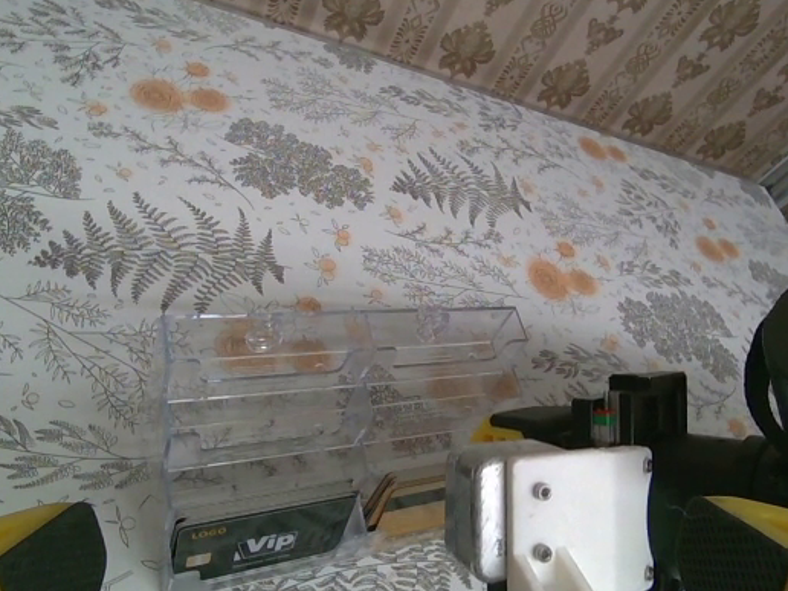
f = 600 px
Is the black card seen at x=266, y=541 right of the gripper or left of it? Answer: left
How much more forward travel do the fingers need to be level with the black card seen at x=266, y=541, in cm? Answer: approximately 13.9 cm
